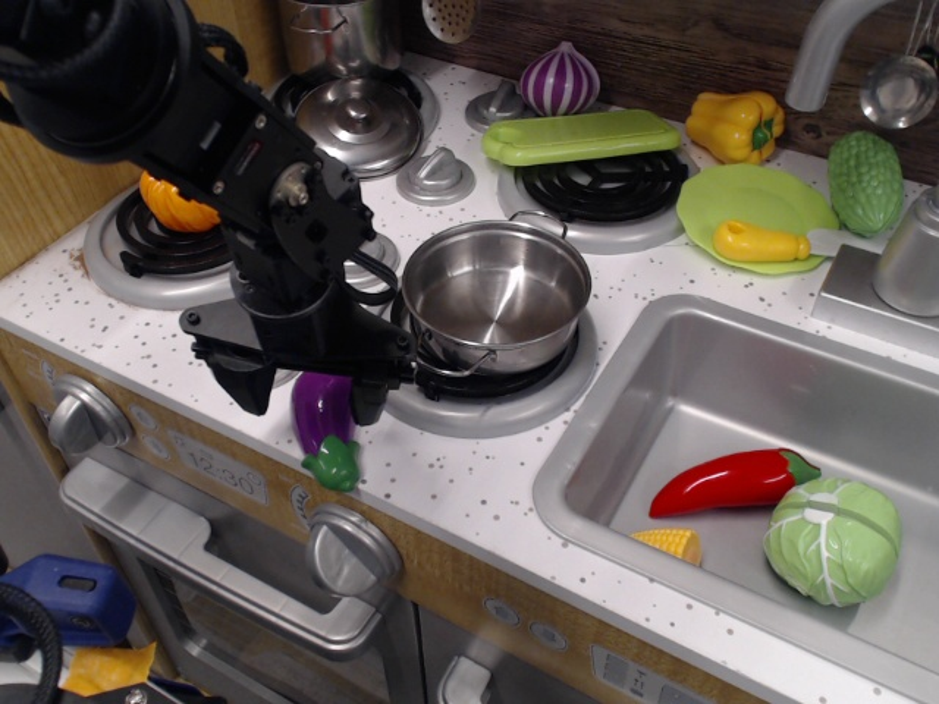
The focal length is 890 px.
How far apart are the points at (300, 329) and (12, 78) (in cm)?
17.8
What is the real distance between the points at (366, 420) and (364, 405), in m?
0.018
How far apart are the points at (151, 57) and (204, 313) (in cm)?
19.2
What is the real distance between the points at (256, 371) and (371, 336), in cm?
6.9
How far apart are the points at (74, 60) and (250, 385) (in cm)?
22.9
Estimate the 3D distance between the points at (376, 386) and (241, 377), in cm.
6.1
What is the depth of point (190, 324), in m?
0.383
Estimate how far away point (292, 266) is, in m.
0.319
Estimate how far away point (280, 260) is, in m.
0.311
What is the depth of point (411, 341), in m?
0.382
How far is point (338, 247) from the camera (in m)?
0.326
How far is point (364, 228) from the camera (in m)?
0.338
